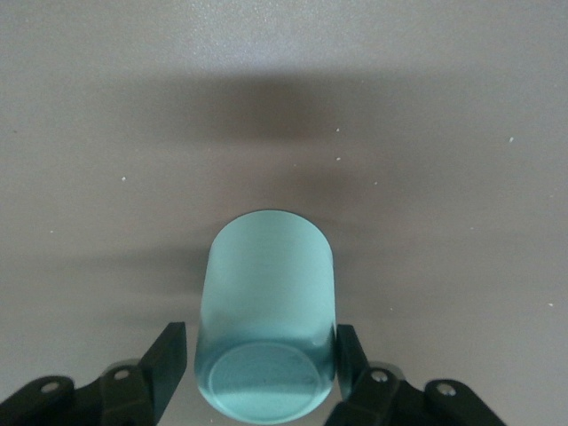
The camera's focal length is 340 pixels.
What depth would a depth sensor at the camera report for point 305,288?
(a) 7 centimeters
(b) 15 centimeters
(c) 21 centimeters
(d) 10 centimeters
(b) 15 centimeters
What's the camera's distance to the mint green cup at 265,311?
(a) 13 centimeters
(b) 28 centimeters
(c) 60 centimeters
(a) 13 centimeters
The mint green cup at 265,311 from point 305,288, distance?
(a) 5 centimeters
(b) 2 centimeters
(b) 2 centimeters
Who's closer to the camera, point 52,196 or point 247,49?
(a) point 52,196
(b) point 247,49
(b) point 247,49
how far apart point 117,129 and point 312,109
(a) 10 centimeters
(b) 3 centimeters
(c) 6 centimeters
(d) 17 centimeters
(a) 10 centimeters
